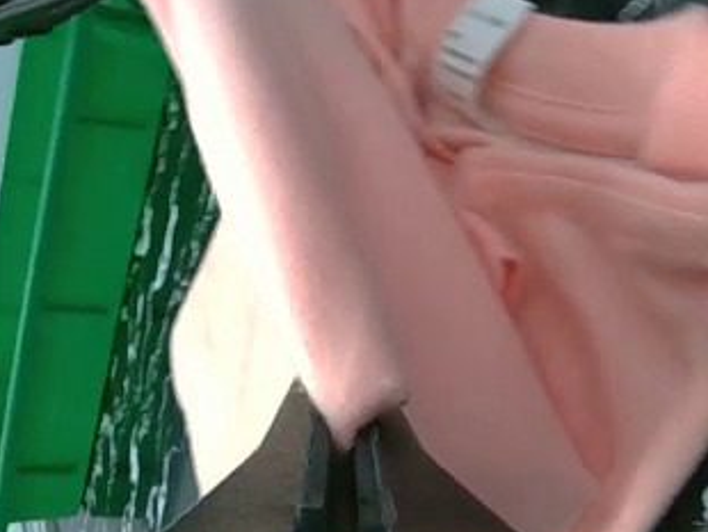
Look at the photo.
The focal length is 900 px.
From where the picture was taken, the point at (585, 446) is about 176 millimetres away.
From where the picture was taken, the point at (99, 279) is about 562 millimetres away.
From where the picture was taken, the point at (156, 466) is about 485 millimetres away.
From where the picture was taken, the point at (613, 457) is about 171 millimetres away.
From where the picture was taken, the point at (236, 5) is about 200 millimetres away.
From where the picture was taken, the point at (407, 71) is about 240 millimetres away.
